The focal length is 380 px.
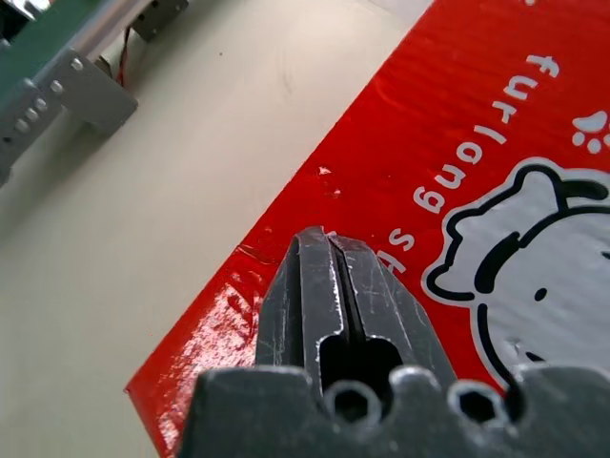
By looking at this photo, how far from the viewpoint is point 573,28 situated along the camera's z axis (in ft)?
0.379

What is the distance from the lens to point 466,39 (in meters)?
0.121

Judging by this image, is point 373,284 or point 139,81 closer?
point 373,284

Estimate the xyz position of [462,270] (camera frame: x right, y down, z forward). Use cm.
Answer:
(4.5, 1.1, 10.6)

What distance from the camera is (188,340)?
0.114m

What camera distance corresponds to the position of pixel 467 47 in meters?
0.121

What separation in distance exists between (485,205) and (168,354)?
10.3cm

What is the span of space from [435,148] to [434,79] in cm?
2.5

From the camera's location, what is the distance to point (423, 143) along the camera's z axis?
0.115m

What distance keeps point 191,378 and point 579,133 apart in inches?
5.10

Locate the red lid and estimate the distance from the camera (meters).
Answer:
[457,134], 0.113 meters

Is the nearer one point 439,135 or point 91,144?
point 439,135

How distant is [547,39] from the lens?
11.5 cm

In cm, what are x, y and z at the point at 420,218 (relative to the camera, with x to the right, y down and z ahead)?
(3.5, -0.3, 11.1)

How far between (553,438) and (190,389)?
0.296 ft

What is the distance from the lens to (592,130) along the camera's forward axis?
0.104 meters

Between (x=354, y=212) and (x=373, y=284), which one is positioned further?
(x=354, y=212)

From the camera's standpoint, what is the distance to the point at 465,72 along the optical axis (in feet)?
0.386
